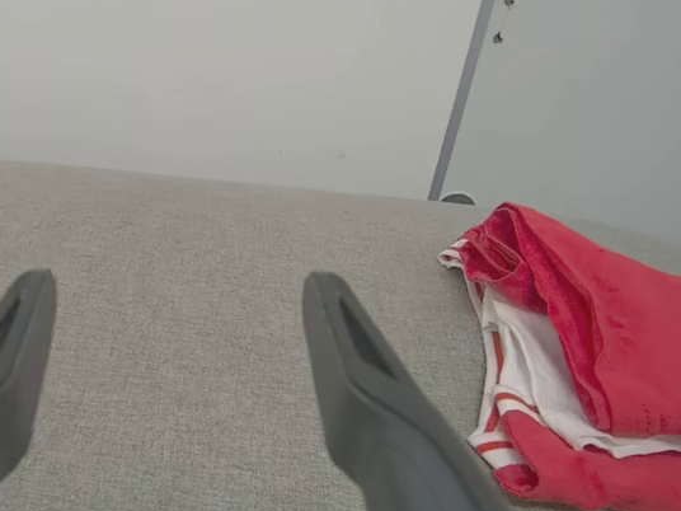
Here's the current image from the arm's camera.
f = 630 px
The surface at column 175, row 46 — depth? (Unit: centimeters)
60.8 cm.
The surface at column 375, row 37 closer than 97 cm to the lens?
Yes.
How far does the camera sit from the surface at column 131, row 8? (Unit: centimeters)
58.2 cm.
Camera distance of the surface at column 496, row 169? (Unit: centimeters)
77.7 cm.
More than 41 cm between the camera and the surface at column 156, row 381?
No.
